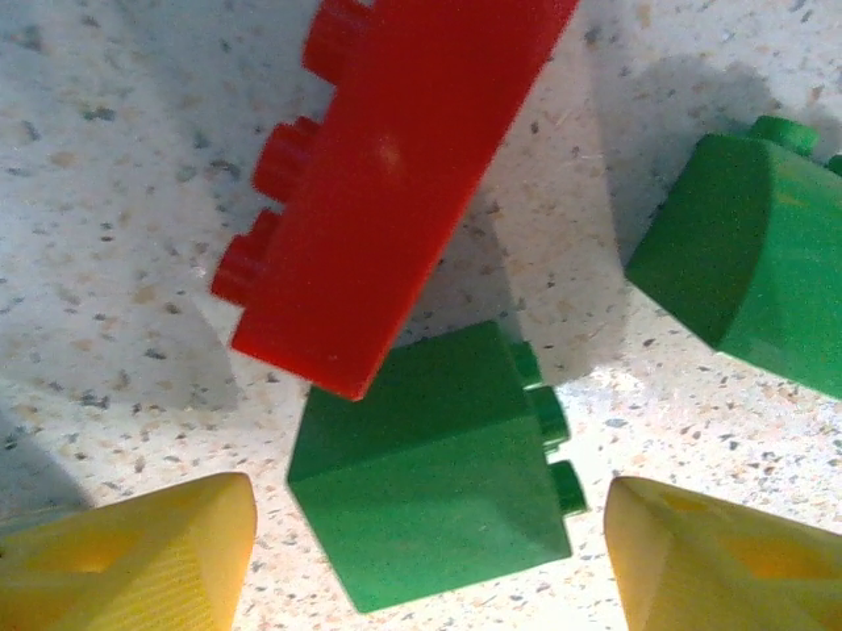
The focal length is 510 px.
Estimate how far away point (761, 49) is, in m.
0.083
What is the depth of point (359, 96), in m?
0.055
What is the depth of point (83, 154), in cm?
8.5
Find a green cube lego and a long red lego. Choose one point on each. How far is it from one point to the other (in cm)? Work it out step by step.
Green cube lego: pixel (429, 480), depth ≈ 7.9 cm
Long red lego: pixel (395, 172), depth ≈ 5.8 cm
Gap in the image plane ≈ 4.2 cm
Depth gap = 7.9 - 5.8 = 2.1 cm
Distance = √(gap in the image plane² + depth gap²) = √(4.2² + 2.1²) = 4.7 cm
